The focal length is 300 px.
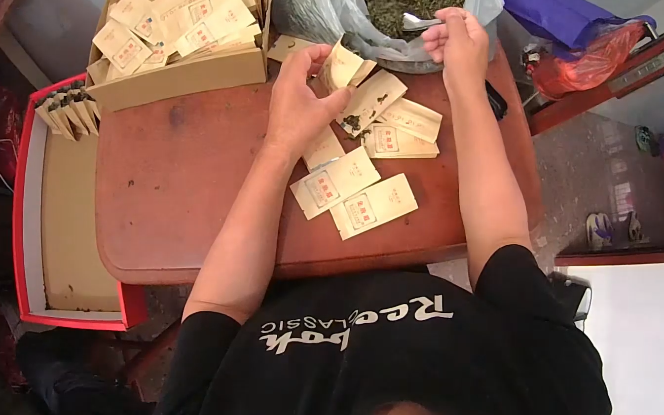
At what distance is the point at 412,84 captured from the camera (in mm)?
451

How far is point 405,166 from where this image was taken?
1.384 feet

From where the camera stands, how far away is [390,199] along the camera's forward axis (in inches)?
15.74

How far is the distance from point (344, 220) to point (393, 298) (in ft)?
0.48

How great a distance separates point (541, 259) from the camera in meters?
1.32

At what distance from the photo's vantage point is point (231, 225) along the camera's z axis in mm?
328

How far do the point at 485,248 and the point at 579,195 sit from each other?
1.74 meters

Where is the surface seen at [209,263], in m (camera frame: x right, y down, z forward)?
(-0.140, 0.064, 0.324)

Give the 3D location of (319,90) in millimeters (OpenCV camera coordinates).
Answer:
(-18, -158, 390)

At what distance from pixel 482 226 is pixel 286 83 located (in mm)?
293

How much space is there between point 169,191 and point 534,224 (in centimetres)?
60.6

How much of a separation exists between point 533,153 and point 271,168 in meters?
0.48

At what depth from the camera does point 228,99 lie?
39.8 centimetres

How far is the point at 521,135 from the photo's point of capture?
0.47m

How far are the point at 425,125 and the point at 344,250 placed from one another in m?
0.21

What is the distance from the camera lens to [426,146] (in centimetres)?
41.3

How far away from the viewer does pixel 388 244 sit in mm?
412

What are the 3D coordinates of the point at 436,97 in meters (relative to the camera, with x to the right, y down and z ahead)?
(0.166, -0.175, 0.440)
